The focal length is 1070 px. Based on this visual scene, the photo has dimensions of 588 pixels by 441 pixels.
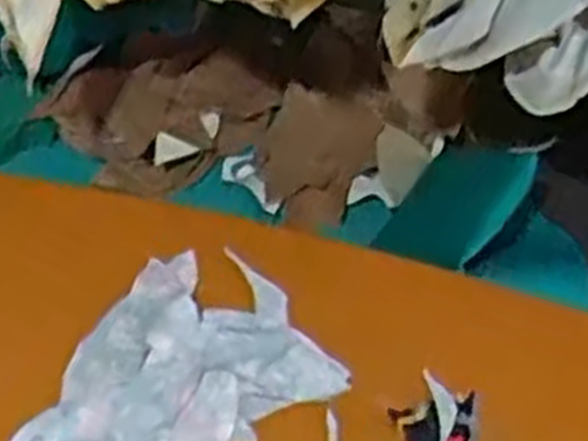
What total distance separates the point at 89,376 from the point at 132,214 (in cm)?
13.2

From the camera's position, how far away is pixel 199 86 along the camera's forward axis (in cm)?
87.2

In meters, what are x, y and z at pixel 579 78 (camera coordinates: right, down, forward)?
(0.171, -0.085, 0.631)

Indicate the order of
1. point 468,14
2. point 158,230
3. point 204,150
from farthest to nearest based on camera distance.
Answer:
point 204,150
point 158,230
point 468,14

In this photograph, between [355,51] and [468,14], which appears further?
[355,51]

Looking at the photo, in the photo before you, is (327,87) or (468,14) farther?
(327,87)

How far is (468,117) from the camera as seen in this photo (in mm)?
857

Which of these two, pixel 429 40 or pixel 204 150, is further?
pixel 204 150

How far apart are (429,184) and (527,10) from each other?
0.230m

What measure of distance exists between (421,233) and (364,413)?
0.716ft

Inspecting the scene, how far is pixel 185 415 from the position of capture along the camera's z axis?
0.619 metres

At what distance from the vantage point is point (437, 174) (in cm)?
80.4

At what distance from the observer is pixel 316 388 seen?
0.635 m

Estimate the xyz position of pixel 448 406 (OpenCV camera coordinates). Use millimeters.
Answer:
(89, 105, 621)

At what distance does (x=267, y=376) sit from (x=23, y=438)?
0.462 ft

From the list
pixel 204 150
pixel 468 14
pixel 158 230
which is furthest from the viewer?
pixel 204 150

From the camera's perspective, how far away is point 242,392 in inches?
24.91

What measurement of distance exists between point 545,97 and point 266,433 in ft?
0.849

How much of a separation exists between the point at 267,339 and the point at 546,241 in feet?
0.806

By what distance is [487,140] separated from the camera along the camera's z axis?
87.0cm

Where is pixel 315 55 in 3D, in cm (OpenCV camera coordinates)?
(1.8, -14.0, 89.2)

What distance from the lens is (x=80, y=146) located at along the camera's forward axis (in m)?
0.861

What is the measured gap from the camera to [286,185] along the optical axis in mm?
855
